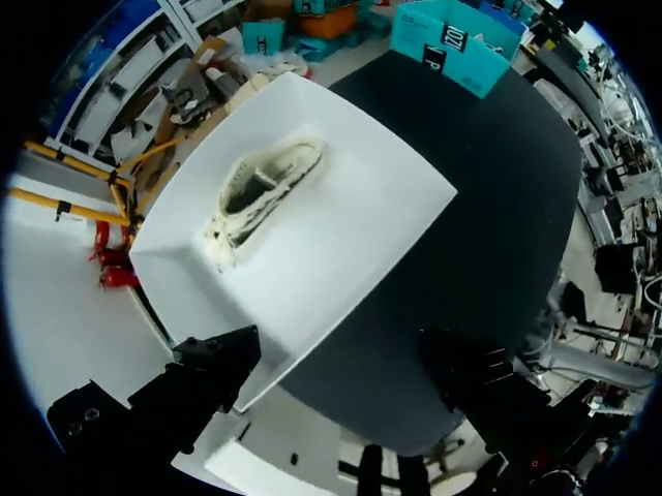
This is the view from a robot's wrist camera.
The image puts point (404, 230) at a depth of 0.347 m.
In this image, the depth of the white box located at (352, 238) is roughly 0.350 m.
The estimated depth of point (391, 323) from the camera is 0.346 m.
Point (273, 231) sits 0.350 m from the camera.
